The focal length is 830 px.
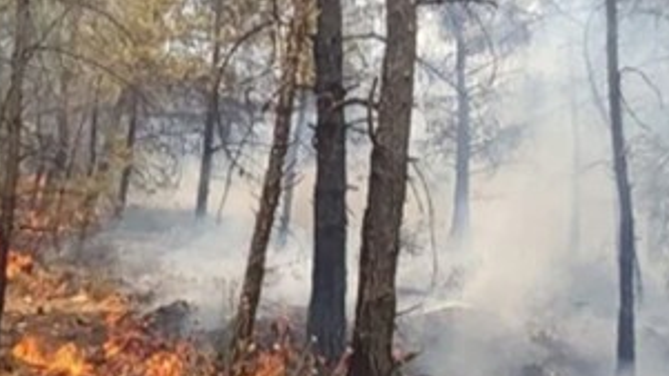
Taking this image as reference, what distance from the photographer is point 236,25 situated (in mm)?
8626

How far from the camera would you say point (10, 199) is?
932 cm

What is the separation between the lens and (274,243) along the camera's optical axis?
23023mm

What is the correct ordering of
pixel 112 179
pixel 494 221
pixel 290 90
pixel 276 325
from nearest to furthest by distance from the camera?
pixel 290 90, pixel 276 325, pixel 112 179, pixel 494 221

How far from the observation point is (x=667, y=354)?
60.5ft

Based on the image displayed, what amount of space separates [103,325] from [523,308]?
439 inches

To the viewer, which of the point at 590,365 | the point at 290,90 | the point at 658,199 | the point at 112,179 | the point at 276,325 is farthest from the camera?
the point at 658,199

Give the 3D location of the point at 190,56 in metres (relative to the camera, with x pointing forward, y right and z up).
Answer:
(15.79, -2.79, 2.51)

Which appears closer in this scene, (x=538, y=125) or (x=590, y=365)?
(x=590, y=365)

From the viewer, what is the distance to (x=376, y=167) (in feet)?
19.6

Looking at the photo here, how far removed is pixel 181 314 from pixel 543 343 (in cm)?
719

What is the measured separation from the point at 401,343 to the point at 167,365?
6.10 meters

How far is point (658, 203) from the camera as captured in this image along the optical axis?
26436 mm

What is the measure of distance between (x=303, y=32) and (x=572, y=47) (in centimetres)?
2704

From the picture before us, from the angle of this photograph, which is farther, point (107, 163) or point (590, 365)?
point (107, 163)

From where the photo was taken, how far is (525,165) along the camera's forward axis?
34884mm

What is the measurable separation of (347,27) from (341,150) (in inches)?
188

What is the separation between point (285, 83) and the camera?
21.2ft

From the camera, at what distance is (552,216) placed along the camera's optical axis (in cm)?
3210

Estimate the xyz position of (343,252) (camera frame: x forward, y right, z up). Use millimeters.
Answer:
(9801, 77, -758)

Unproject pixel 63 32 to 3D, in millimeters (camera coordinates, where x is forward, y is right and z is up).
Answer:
(14941, -5025, 2896)

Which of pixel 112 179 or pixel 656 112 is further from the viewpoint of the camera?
pixel 656 112

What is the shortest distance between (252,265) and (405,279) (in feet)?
49.2
